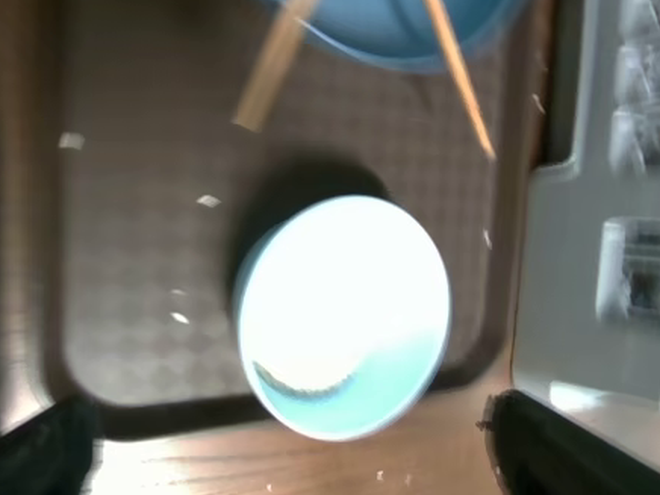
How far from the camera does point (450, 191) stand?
33.0 centimetres

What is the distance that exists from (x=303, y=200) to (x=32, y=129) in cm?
13.8

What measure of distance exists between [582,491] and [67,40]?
24.1cm

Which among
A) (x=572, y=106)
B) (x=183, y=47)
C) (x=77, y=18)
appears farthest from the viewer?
(x=572, y=106)

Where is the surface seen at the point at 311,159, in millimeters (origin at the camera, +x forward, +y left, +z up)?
(276, 11, 49)

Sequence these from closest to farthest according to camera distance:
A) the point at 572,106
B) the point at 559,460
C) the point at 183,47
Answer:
the point at 559,460 < the point at 183,47 < the point at 572,106

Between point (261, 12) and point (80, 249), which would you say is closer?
point (80, 249)

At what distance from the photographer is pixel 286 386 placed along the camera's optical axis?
26.2 cm

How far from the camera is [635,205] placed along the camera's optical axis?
31.2cm

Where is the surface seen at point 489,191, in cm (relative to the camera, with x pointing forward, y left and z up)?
(34.8, -10.9, 3.9)

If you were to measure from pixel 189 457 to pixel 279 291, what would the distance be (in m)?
0.10

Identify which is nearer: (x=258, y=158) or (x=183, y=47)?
(x=183, y=47)

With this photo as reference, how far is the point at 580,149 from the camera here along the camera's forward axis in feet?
1.12

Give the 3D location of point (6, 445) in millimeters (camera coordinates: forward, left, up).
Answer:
(71, 49, -30)

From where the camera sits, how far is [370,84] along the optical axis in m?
0.29

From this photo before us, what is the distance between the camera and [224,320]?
0.847 feet

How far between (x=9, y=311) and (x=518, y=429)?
0.21 meters

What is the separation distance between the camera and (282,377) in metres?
0.26

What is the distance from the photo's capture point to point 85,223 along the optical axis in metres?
0.22

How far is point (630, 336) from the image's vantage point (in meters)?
0.31

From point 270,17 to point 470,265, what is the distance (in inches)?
8.05

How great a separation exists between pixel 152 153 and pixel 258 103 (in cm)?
6.2

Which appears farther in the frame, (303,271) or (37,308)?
(303,271)
